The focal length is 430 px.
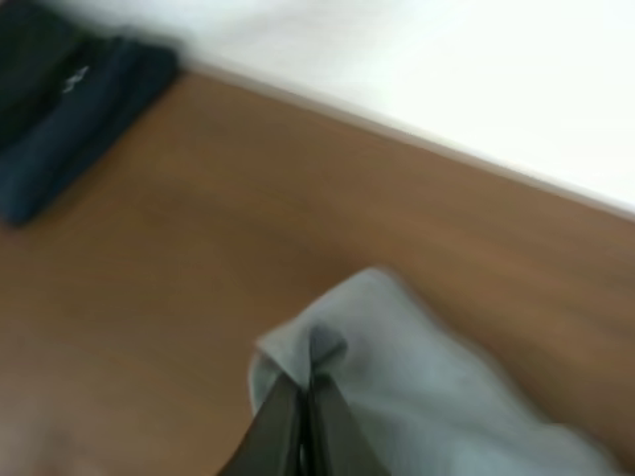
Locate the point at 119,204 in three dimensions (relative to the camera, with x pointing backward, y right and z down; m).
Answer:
(-0.415, -0.195, -0.033)

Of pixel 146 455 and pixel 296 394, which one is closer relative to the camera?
pixel 296 394

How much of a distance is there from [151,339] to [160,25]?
344 mm

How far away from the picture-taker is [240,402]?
330 millimetres

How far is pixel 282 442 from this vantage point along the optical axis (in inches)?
2.46

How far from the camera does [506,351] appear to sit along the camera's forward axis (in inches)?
13.43

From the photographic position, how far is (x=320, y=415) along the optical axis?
7.1 cm

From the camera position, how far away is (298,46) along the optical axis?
0.41 metres

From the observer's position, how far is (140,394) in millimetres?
335

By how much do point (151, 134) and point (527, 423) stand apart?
0.43 m

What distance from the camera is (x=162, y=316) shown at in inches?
14.27

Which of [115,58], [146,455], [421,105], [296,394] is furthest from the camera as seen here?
[115,58]

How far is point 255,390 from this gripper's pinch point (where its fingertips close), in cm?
25.7

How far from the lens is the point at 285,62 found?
1.417 feet

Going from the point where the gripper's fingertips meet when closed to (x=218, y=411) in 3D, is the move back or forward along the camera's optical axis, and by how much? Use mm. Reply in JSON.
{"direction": "forward", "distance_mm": 233}

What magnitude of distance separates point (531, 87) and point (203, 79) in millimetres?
338

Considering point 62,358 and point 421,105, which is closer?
point 62,358

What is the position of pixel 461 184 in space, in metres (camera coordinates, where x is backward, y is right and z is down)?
(-0.410, 0.135, -0.051)

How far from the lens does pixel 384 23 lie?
345 millimetres

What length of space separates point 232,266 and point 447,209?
203mm

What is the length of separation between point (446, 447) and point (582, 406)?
10.8cm

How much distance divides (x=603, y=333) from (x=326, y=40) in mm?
338

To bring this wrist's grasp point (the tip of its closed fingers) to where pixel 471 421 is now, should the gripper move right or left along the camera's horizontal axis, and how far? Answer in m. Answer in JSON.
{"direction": "right", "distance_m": 0.117}

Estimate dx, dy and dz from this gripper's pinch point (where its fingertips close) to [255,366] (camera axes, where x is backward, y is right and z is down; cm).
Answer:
(-24.7, -4.6, 6.9)

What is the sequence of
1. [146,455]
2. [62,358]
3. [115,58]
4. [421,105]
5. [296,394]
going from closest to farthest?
[296,394] → [146,455] → [62,358] → [421,105] → [115,58]

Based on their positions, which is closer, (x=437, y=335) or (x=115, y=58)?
(x=437, y=335)

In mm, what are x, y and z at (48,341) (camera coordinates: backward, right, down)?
(-355, -229, 88)
